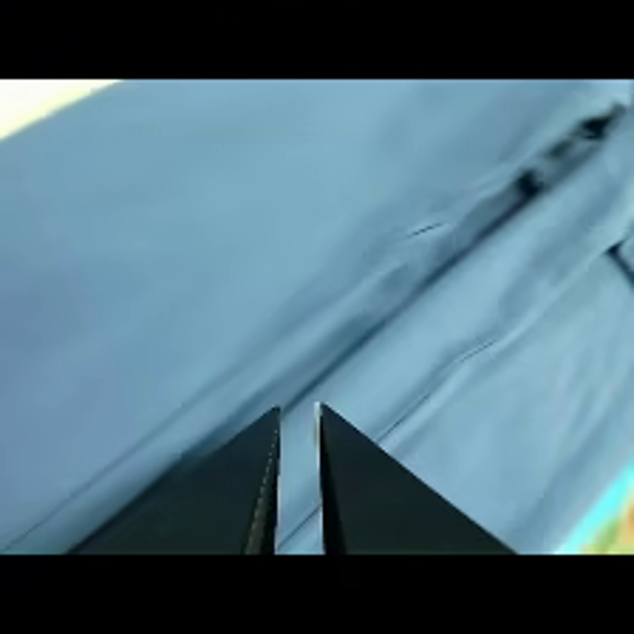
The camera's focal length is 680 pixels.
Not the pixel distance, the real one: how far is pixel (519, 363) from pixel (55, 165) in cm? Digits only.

20.7

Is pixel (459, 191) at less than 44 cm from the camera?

Yes

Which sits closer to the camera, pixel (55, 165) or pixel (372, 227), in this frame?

pixel (55, 165)

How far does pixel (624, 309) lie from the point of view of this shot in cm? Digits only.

33.3

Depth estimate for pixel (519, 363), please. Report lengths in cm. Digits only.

30.2

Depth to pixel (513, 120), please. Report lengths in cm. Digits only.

30.3

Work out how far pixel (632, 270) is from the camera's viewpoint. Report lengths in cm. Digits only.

33.6

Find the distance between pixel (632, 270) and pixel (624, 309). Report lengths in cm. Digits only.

2.1

